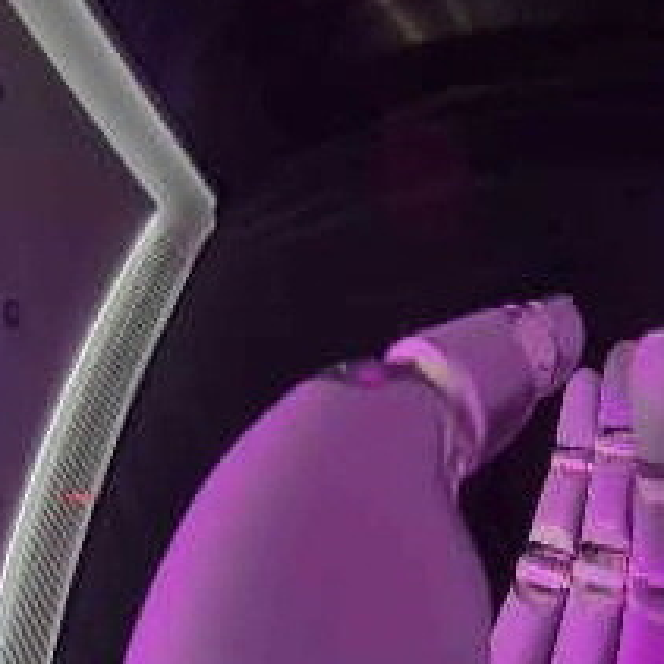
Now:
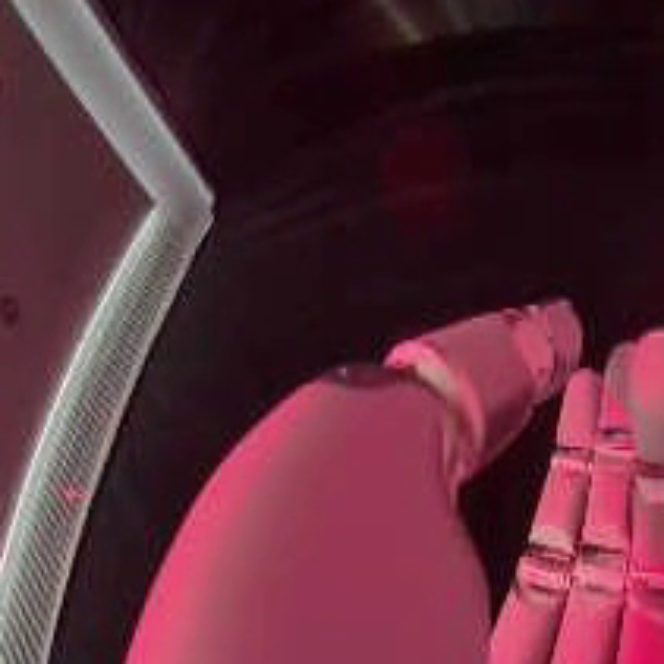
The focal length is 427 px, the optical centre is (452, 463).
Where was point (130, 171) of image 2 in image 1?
[131, 172]
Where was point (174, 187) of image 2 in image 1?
[176, 189]
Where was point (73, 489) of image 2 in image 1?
[77, 493]
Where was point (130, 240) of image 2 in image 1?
[133, 243]
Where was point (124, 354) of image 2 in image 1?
[126, 356]
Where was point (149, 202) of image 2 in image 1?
[151, 205]
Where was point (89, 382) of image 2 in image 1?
[92, 385]
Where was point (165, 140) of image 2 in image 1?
[167, 142]
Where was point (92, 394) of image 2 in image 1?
[95, 397]
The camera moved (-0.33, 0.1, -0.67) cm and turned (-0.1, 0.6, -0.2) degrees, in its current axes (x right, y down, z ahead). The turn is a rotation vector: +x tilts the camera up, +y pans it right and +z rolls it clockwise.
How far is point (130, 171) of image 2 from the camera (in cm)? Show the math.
Match in image 1: (131, 172)
Lens distortion: too large to triangulate
Depth by eye ≈ 124.3 cm
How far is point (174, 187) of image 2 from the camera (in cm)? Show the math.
Match in image 1: (176, 189)
Lens distortion: too large to triangulate
Depth by eye ≈ 139.1 cm
